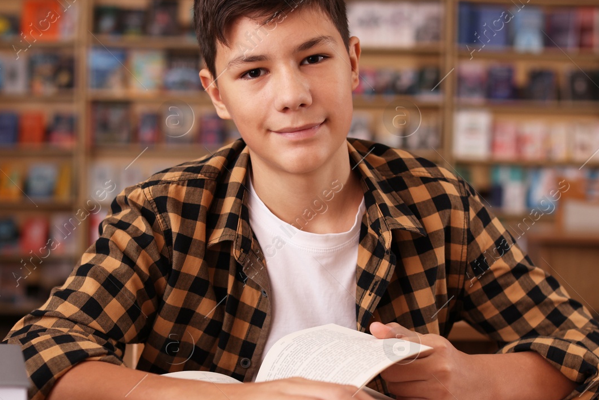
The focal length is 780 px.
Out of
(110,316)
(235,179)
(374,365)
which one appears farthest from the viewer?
(235,179)

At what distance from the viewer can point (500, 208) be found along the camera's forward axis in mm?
5636

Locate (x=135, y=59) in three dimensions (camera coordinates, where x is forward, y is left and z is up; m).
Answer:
(5.51, 1.16, 0.99)

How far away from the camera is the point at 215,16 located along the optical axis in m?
1.27

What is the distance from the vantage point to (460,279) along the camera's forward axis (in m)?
1.34

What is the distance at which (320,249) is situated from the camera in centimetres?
129

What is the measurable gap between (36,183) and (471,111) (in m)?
3.16

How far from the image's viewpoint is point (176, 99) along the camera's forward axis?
5546mm

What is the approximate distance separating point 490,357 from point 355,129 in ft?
15.0

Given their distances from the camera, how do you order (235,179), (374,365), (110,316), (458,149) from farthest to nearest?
(458,149) → (235,179) → (110,316) → (374,365)

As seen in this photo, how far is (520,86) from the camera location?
18.6ft

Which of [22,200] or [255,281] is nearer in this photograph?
[255,281]

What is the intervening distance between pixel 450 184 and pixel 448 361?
0.48 m

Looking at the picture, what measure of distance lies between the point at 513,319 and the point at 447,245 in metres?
0.16

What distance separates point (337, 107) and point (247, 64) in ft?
0.51

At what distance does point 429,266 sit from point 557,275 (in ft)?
7.73

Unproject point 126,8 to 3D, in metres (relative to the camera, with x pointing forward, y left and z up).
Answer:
(5.52, 1.21, 1.34)

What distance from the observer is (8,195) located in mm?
5603

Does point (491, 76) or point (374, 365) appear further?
point (491, 76)

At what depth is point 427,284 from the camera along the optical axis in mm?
1303

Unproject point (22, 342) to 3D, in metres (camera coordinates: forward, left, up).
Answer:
(1.02, 0.37, -0.19)

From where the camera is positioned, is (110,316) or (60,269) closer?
(110,316)

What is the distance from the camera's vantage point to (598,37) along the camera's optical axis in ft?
18.3
